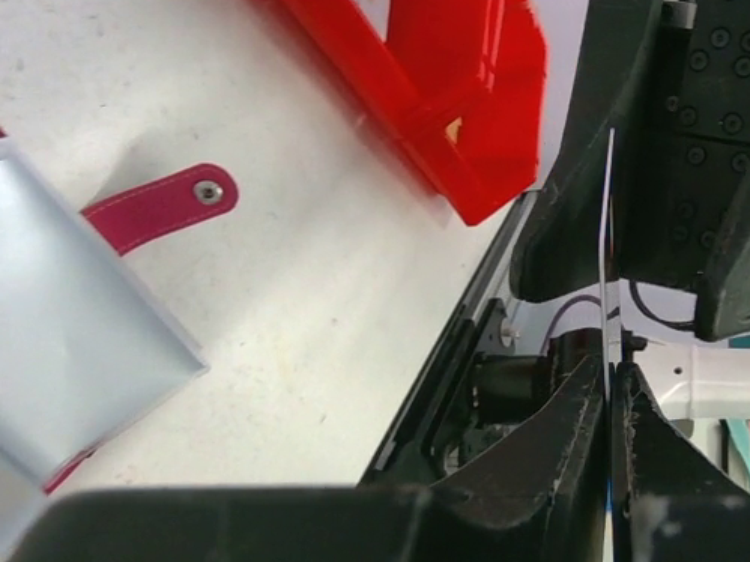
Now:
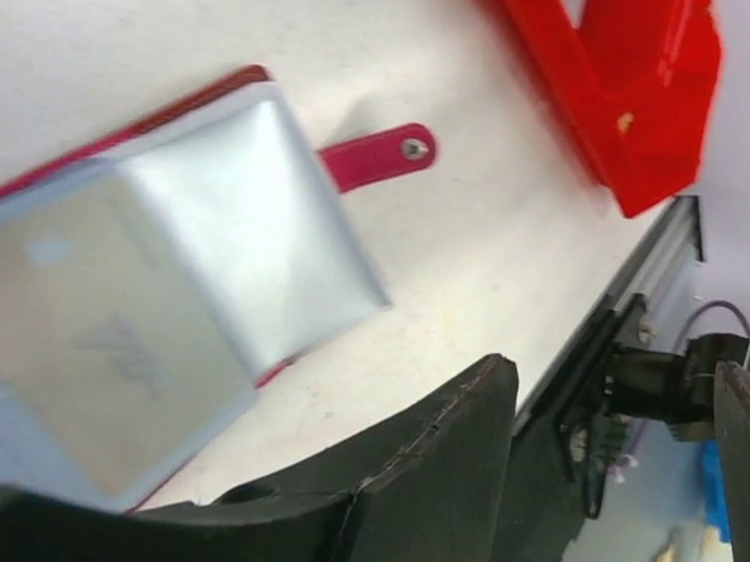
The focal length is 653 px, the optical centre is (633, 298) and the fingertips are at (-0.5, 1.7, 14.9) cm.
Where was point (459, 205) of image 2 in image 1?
[277, 241]
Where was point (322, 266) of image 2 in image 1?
[109, 343]
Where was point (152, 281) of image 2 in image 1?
out of view
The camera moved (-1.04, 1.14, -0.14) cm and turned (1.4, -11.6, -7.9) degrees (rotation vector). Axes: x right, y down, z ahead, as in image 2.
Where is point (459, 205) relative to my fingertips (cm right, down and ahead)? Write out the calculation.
In image 1: (277, 241)
Lens distortion: small
Without the rotation = (277, 241) rotated by (-1.4, 11.6, 7.9) degrees = (443, 225)
Disparity in y = 225 − 205 = 20 px
Pixels from centre = 225 − 298 = -73 px
Depth = (focal length × move down − pixels from centre × move ahead) ÷ disparity = (653 × 1.14 − (-73) × (-0.14)) ÷ 20 = (744.42 − 10.22) ÷ 20 = 734.2 ÷ 20 = 36.7 cm
Right of the camera = (x − centre x) × depth ÷ focal length = (459 − 633) × 36.7 ÷ 653 = -9.8 cm
Down from the camera = (y − centre y) × depth ÷ focal length = (205 − 298) × 36.7 ÷ 653 = -5.2 cm
Offset = (right, down, depth) − fingertips = (-9.8, -5.2, 36.7) − (-0.5, 1.7, 14.9) = (-9.3, -6.9, 21.8) cm
If I closed now, would that point be between the fingertips? no
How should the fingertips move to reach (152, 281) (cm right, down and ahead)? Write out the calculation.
In image 1: out of view, so can't triangulate
Depth by eye ≈ 20.3 cm
Right of the camera ≈ -15.2 cm
Down from the camera ≈ -0.5 cm
Offset = (right, down, depth) − fingertips = (-15.2, -0.5, 20.3) − (-0.5, 1.7, 14.9) = (-14.7, -2.2, 5.4) cm
If I closed now, would that point be between the fingertips? no
